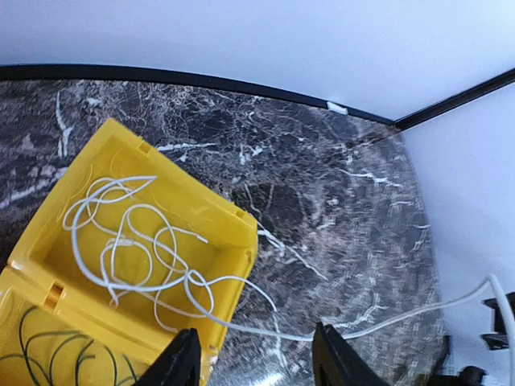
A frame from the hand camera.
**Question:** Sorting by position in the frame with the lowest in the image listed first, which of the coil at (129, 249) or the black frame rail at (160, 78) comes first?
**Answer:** the coil

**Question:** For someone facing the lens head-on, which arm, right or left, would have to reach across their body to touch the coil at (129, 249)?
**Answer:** left

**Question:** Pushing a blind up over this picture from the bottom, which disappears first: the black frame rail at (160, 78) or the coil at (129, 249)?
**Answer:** the coil

